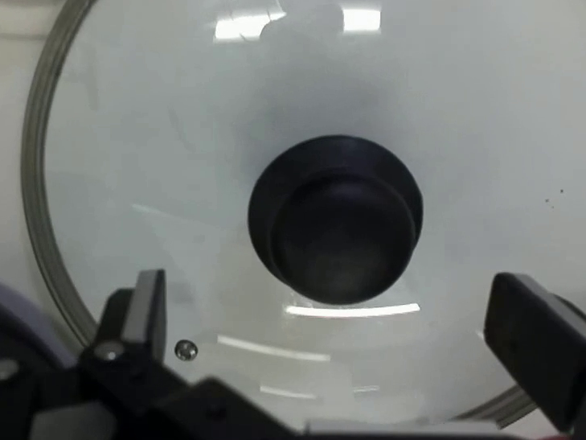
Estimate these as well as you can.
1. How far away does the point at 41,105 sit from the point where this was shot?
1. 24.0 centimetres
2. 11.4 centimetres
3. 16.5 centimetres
1
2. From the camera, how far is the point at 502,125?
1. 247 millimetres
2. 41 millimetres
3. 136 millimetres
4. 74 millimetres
1
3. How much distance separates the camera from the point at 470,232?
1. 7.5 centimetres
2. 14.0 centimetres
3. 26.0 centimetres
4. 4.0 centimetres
3
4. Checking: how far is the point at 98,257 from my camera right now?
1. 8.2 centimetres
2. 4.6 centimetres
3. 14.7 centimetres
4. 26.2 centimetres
4
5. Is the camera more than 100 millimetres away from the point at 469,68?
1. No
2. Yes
2
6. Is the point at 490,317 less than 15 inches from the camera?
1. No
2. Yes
2
